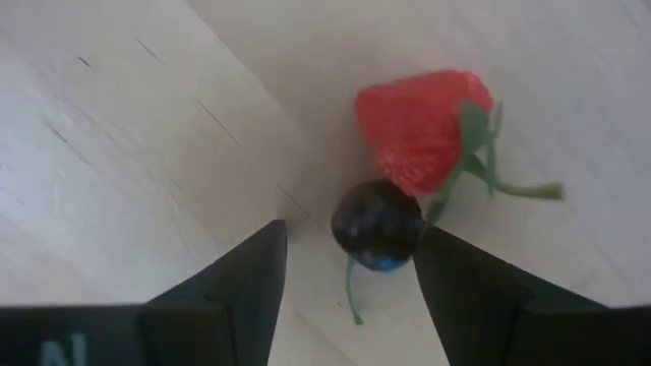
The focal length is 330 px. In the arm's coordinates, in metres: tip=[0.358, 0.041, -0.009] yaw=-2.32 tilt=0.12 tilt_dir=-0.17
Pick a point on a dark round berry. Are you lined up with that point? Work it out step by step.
Dark round berry: pixel (377, 226)
Spot straight below the gripper: (355, 238)
Error right in the picture ≈ 0.005 m
Error up in the picture ≈ 0.012 m
Picture right, in the arm's axes = (cos(yaw), sin(yaw)) = (cos(-2.32), sin(-2.32)) = (-0.681, -0.732)
Picture up, in the arm's axes = (-sin(yaw), cos(yaw)) = (0.732, -0.681)
Move = error right × picture right + error up × picture up = 0.005 × (-0.681, -0.732) + 0.012 × (0.732, -0.681) = (0.005, -0.012) m
New position = tip + move = (0.358, 0.041) + (0.005, -0.012) = (0.363, 0.029) m
Distance to move = √(0.005² + (-0.012)²) = 0.013 m
Lined up (within 0.02 m)? 0.013 < 0.02, so yes
